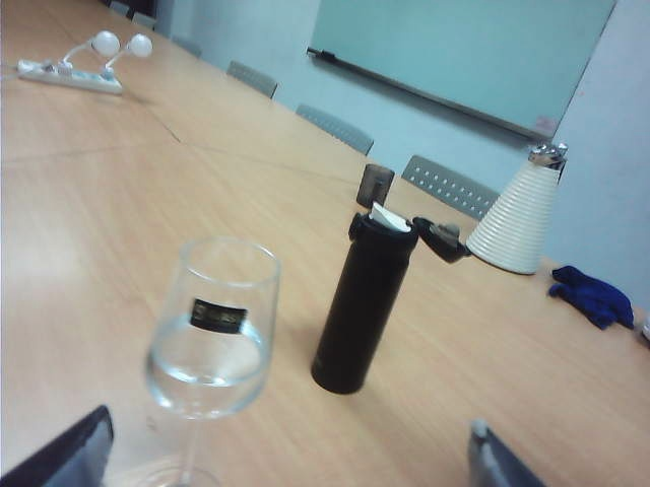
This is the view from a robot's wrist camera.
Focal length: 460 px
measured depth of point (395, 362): 2.0 feet
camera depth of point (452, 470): 1.5 feet
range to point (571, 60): 8.1 feet
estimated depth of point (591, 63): 7.8 feet
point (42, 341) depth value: 1.6 feet
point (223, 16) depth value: 17.3 feet
